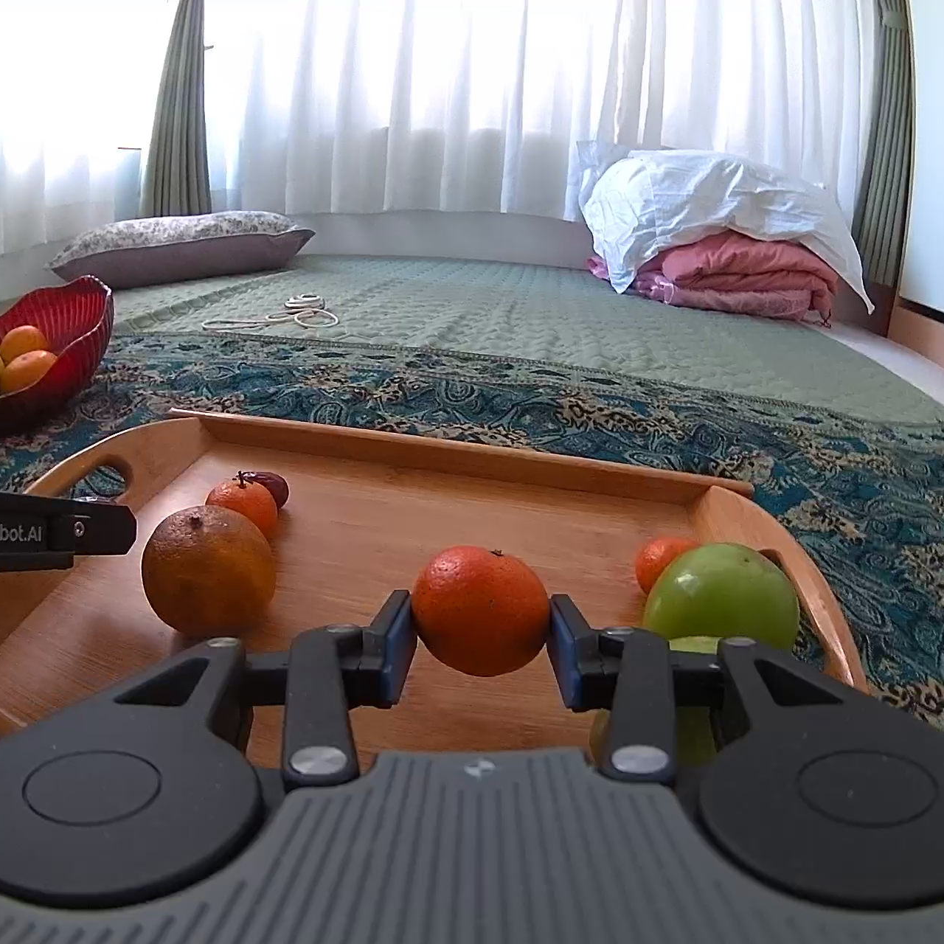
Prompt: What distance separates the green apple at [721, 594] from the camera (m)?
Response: 0.16

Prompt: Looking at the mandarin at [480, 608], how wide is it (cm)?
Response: 3

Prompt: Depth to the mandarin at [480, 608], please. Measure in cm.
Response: 12

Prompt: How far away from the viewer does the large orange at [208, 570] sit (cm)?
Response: 17

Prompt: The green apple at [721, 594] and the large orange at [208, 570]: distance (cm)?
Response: 17

